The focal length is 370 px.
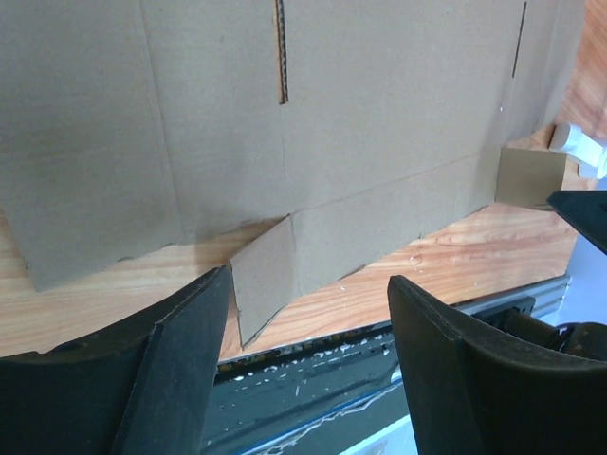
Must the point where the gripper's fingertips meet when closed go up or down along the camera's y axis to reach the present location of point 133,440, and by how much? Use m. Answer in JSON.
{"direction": "down", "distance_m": 0.023}

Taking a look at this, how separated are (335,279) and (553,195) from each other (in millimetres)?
206

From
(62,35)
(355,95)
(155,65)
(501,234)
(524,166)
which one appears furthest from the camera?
(501,234)

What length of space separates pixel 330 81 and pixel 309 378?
0.689 feet

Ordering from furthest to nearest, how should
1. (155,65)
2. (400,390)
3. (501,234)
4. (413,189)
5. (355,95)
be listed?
(501,234) > (400,390) > (413,189) > (355,95) > (155,65)

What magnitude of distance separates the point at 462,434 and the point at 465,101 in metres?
0.279

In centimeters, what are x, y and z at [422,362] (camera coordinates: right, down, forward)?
(3.1, 3.6, 10.2)

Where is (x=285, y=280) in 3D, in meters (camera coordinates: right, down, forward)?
(-0.015, 0.030, 0.229)

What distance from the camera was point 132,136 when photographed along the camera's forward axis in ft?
0.496

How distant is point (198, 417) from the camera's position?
4.40 inches

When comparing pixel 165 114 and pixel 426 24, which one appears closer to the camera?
pixel 165 114

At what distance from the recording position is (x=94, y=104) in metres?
0.139

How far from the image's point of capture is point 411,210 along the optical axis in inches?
11.57

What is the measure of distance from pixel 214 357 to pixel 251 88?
0.123 meters

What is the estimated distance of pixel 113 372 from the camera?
6.3 cm

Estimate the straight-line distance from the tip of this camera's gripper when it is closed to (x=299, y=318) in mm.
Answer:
110

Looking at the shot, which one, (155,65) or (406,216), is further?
(406,216)

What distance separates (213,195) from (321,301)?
118mm

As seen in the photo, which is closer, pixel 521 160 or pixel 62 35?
pixel 62 35

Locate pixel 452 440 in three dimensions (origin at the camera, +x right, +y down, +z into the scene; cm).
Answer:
(3.2, 4.6, 8.1)

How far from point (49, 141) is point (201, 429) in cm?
11.5

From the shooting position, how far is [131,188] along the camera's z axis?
157mm

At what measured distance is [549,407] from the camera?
51 millimetres

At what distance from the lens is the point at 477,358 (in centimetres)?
6.9

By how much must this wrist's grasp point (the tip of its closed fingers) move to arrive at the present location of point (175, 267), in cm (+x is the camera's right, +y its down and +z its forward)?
(-6.5, 0.0, 3.3)

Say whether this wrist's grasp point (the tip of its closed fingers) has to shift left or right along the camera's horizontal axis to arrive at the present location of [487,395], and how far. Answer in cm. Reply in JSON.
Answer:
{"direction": "right", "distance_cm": 3.2}

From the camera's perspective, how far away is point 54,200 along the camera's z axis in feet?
0.463
